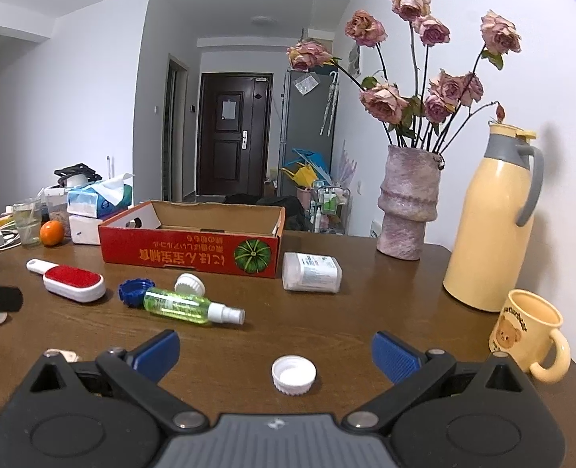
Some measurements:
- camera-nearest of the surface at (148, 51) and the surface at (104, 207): the surface at (104, 207)
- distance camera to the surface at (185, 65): 3.59 m
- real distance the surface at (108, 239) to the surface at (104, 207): 0.13 m
